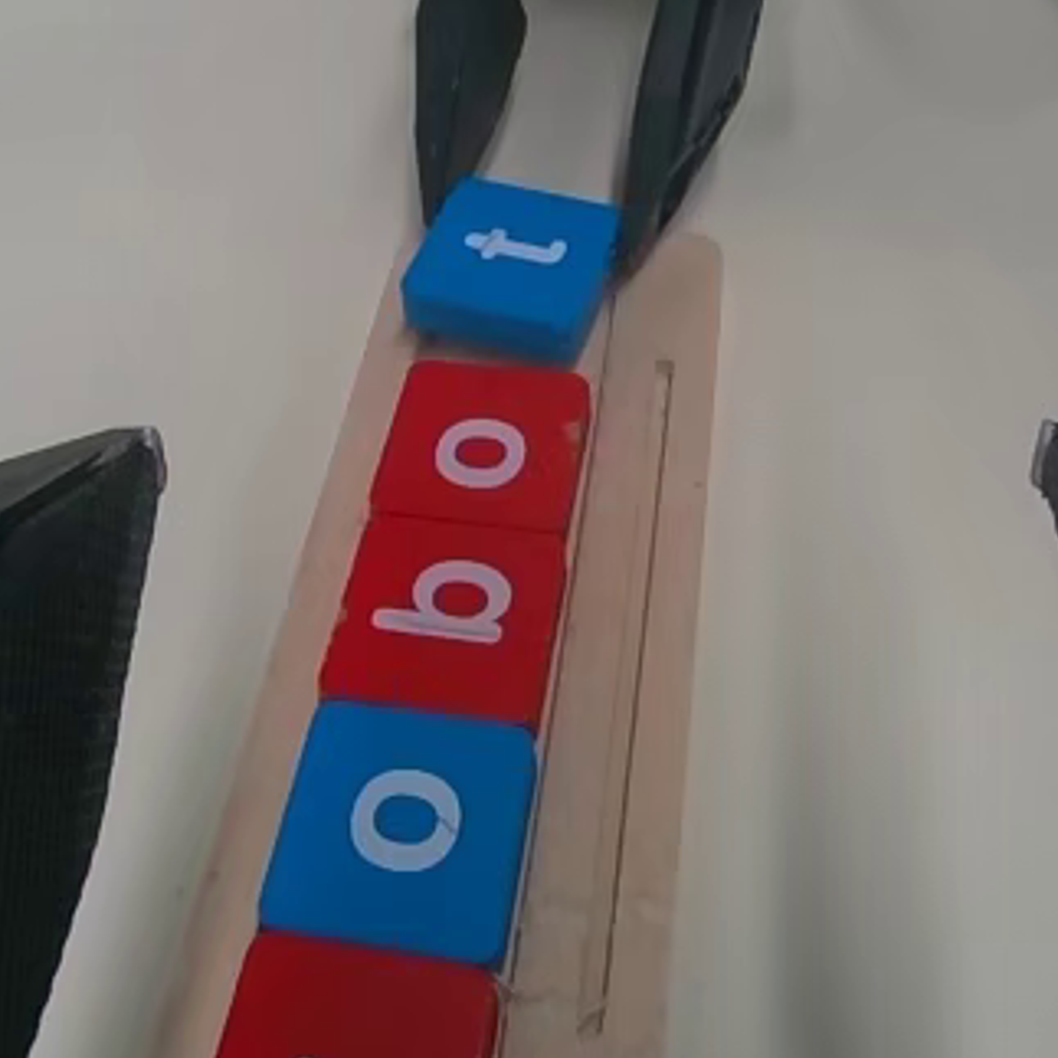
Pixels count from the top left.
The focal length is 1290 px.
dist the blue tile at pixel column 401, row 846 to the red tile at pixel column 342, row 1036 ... 23 millimetres.
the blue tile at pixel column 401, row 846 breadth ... 32 millimetres.
